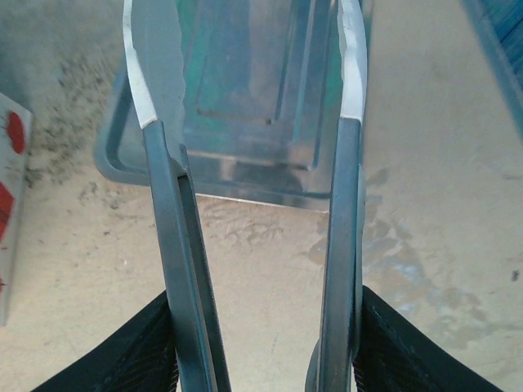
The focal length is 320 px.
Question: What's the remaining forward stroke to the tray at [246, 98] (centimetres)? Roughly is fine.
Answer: 27

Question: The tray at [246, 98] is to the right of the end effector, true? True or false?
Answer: false

